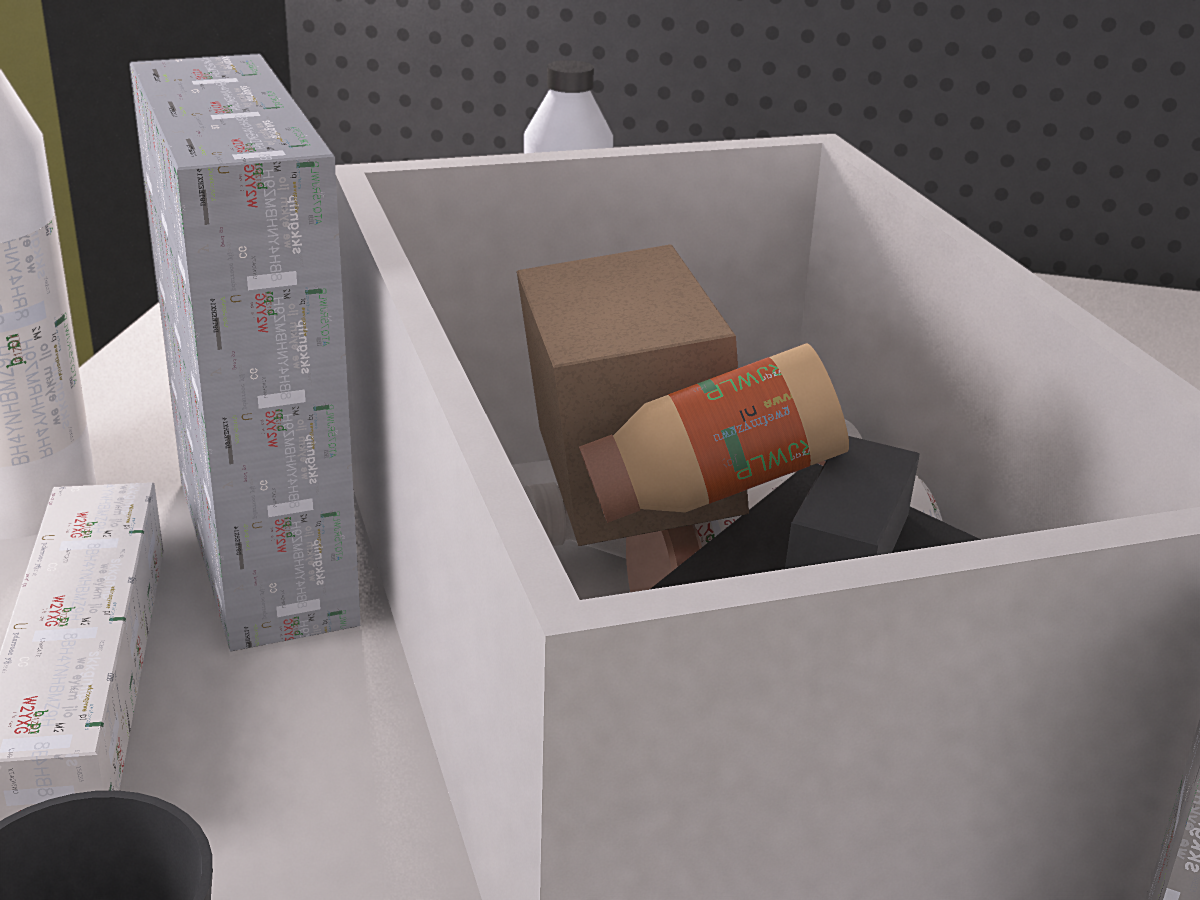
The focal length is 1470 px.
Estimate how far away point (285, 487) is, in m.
0.614
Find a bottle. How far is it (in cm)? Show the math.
Position in the image: (720, 437)
Edge pixels: (593, 484), (835, 394)
Size in the image = √((835 - 593)² + (484 - 394)²) = 258 px
Real size ≈ 9.2 cm
Depth = focal length × real size / size in the image = 1470 × 9.2 / 258 = 52.4 cm
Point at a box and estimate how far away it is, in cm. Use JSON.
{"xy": [616, 366], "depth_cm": 55.4}
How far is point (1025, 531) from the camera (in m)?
0.610
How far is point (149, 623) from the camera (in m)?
0.656
